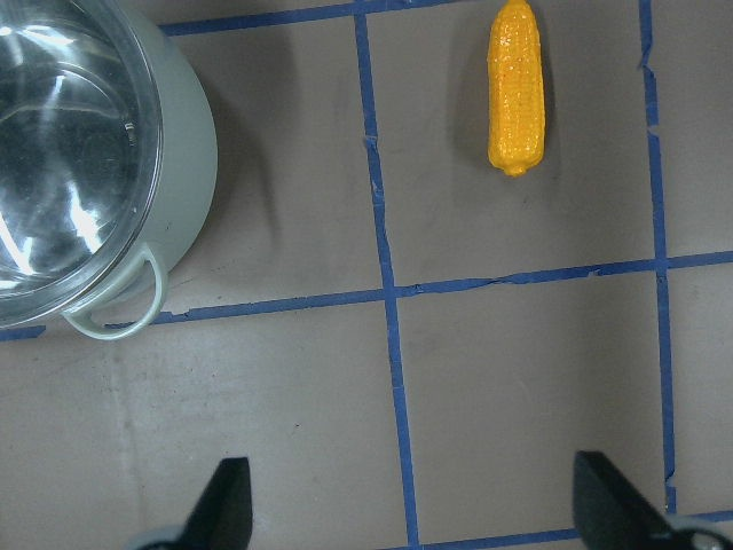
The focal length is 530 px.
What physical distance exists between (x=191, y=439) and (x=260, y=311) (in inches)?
5.16

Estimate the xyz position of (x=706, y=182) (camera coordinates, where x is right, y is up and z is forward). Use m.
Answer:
(0.283, 0.075, 0.449)

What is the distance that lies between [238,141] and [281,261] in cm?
10.6

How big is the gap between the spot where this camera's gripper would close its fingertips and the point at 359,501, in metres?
0.349

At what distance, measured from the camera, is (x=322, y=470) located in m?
0.472

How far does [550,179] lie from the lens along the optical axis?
0.448 metres

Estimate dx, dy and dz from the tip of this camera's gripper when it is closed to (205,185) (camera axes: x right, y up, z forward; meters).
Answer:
(-0.134, 0.123, 0.228)

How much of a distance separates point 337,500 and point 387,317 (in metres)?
0.172

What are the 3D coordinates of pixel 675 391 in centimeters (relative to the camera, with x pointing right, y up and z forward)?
(26.7, -10.6, 46.7)

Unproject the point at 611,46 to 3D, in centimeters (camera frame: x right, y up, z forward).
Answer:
(19.7, 18.6, 43.7)

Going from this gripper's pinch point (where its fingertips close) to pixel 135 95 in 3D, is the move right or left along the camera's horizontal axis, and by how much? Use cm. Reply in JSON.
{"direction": "left", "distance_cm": 15.3}

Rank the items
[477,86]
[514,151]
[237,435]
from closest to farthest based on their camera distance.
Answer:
[514,151], [477,86], [237,435]

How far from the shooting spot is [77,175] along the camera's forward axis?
1.375 ft

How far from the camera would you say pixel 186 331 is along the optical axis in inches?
18.06

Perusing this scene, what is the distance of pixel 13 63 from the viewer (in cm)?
39.4

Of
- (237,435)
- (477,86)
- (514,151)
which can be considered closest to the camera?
(514,151)

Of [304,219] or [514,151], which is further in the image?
[304,219]

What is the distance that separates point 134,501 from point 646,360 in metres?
0.472

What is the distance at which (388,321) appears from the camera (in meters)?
0.459

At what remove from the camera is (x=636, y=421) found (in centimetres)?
47.0

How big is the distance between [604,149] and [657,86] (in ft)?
0.222

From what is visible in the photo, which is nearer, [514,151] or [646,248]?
[514,151]

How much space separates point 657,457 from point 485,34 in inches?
15.70

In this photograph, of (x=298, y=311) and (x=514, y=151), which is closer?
(x=514, y=151)

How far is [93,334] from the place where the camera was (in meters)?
0.336

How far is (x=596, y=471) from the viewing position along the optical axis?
13.1 centimetres

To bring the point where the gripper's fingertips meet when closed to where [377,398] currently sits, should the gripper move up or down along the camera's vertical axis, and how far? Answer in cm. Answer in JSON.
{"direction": "down", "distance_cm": 5.2}
